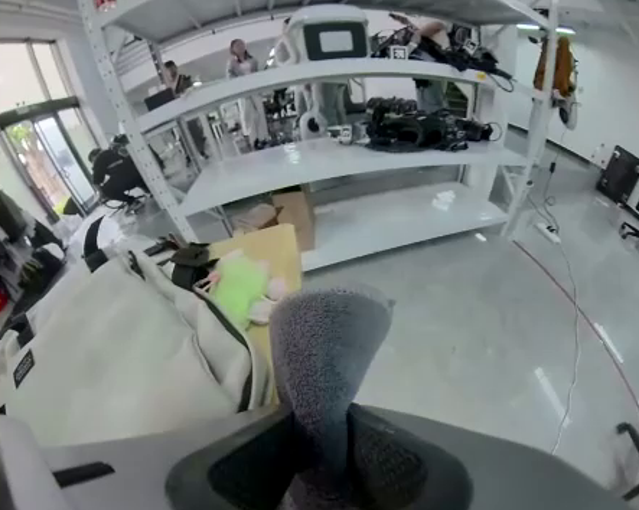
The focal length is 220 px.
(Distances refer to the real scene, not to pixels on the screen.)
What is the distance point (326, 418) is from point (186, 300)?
0.535 feet

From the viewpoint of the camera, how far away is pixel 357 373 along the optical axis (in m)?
0.092

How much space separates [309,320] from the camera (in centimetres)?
9.8

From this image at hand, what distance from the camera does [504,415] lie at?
1.854 feet

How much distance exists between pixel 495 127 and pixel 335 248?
145.9cm

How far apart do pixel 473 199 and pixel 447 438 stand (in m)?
1.920

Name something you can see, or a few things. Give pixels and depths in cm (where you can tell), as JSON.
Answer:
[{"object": "backpack", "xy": [108, 356]}, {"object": "cloth", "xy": [325, 356], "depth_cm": 9.0}]

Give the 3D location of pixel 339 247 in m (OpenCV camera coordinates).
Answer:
(0.113, -0.046, 1.230)

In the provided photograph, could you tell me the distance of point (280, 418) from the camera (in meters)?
0.077

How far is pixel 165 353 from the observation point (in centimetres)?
13.1

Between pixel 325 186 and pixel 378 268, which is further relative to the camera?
pixel 325 186

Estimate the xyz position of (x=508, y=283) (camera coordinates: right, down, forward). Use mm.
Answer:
(1155, 123, 1079)

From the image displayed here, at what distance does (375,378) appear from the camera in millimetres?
799

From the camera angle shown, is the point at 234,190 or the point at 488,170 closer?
the point at 234,190

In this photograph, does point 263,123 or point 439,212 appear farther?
point 263,123

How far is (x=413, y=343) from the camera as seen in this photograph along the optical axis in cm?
89.5

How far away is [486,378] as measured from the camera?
70.4cm

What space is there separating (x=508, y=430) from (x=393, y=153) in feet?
4.242
